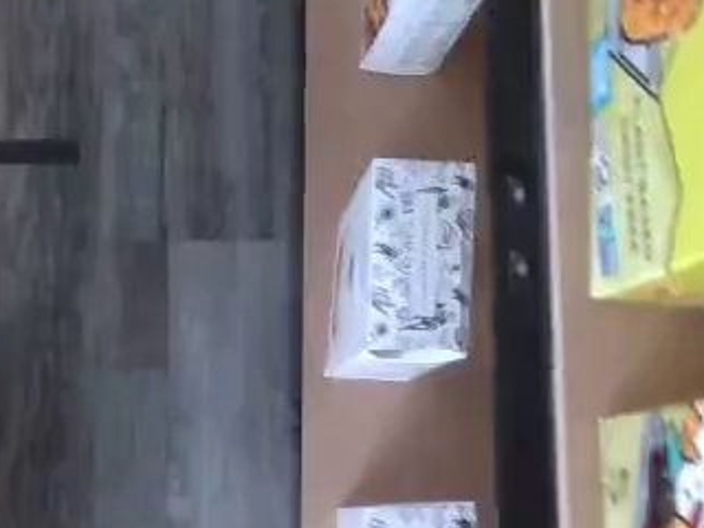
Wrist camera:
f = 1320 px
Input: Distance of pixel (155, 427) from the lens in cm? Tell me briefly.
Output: It's roughly 102.2 centimetres from the lens.
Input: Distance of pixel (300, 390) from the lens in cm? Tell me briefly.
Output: It's roughly 104.3 centimetres from the lens.
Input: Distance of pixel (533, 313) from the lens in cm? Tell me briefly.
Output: It's roughly 35.1 centimetres from the lens.
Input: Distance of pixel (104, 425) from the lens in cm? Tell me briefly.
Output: It's roughly 101.7 centimetres from the lens.
